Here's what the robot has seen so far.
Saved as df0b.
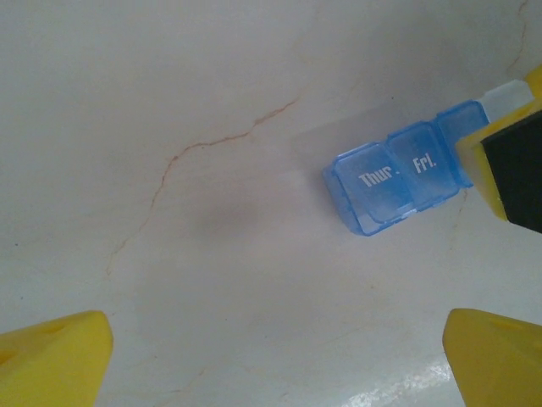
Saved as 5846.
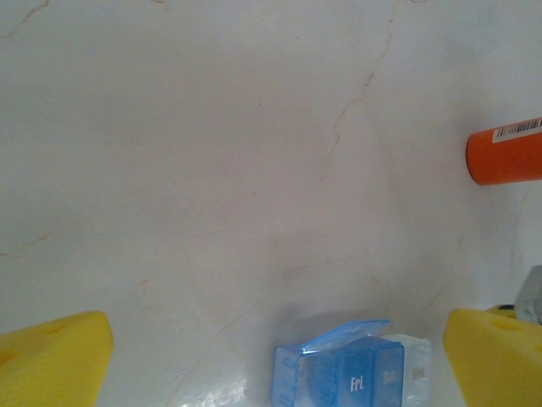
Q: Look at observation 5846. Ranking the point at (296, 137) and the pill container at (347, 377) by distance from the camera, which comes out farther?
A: the point at (296, 137)
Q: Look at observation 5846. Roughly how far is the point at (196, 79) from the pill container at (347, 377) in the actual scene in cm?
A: 16.7cm
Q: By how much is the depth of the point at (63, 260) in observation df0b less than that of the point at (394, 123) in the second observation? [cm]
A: 9.7cm
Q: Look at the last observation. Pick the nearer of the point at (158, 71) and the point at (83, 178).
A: the point at (83, 178)
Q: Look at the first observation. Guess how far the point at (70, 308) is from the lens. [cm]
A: 15.3cm
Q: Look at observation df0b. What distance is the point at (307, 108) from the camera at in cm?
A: 17.5cm
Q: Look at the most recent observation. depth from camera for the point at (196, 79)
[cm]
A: 16.5cm
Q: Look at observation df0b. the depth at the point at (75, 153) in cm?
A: 15.8cm
